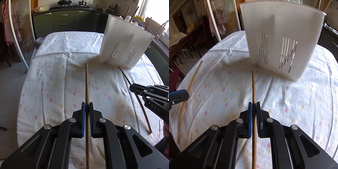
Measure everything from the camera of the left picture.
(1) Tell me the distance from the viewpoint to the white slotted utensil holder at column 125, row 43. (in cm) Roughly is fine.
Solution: It's roughly 18cm from the lens.
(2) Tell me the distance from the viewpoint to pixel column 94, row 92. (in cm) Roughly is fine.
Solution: It's roughly 20cm from the lens.
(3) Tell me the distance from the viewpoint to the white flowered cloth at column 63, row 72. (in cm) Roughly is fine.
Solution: It's roughly 22cm from the lens.
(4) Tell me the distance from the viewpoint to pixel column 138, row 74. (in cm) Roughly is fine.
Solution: It's roughly 25cm from the lens.
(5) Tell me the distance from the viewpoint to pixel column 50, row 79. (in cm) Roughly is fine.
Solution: It's roughly 20cm from the lens.
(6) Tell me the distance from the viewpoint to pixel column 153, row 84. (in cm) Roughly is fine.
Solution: It's roughly 24cm from the lens.
